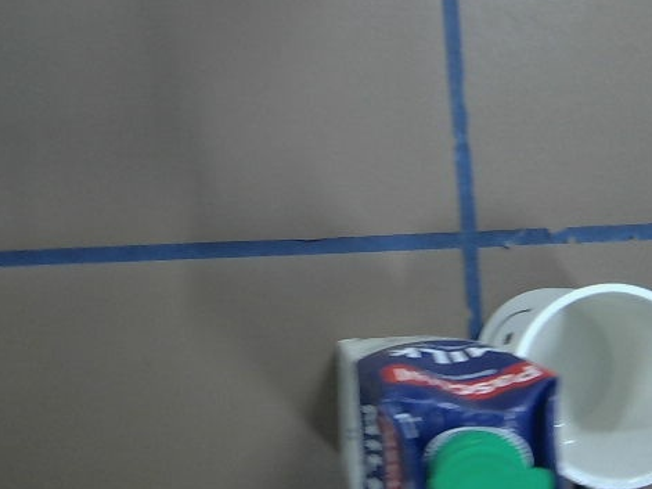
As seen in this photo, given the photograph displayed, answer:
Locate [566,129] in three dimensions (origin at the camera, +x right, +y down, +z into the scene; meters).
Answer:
(0.144, -0.069, 0.392)

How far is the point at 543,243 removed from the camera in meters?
0.39

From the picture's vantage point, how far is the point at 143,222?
1.256ft

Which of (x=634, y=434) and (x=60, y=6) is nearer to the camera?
(x=634, y=434)

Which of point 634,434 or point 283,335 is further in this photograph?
point 283,335

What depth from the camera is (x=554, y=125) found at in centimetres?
39.2

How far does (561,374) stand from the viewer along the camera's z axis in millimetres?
381

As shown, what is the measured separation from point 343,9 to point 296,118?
0.238 feet

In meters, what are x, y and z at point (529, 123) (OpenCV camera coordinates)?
(0.122, -0.072, 0.392)

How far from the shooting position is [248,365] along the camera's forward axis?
0.38 m

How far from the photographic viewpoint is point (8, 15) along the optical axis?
1.268ft

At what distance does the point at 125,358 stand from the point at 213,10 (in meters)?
0.22

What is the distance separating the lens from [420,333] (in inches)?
15.08

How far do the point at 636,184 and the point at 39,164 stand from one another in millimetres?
358

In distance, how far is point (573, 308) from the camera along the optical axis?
0.38 m

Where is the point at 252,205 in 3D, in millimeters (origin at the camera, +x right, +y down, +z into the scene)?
(-44, -23, 385)

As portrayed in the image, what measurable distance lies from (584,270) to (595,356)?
0.166 feet

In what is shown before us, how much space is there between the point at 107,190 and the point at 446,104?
21.0 centimetres

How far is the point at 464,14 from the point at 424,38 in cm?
2.8

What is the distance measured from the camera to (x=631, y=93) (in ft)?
1.29

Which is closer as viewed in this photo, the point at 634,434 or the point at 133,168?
the point at 634,434
